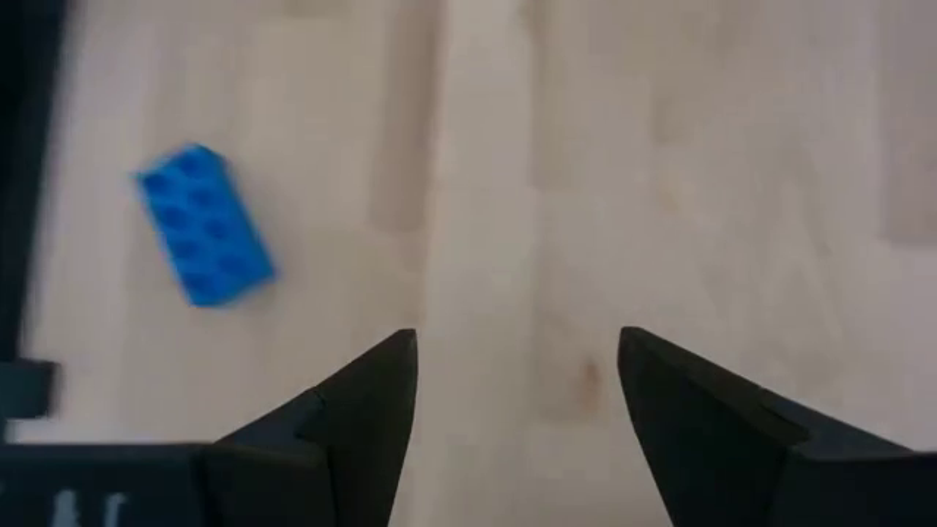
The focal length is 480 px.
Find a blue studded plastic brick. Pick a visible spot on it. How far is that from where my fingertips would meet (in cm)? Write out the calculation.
Where the fingertips would meet: at (516, 347), depth ≈ 10.9 cm
Blue studded plastic brick: at (213, 243), depth ≈ 19.2 cm
Ahead = object depth - fingertip depth = 19.2 - 10.9 = 8.3 cm
Right of the fingertips ≈ -11.5 cm
Down from the fingertips ≈ -2.8 cm
Total distance = √(ahead² + right² + down²) = √(8.3² + (-11.5)² + (-2.8)²) = 14.5 cm
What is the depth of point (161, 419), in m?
0.21
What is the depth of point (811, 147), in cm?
19.3
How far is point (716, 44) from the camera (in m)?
0.20
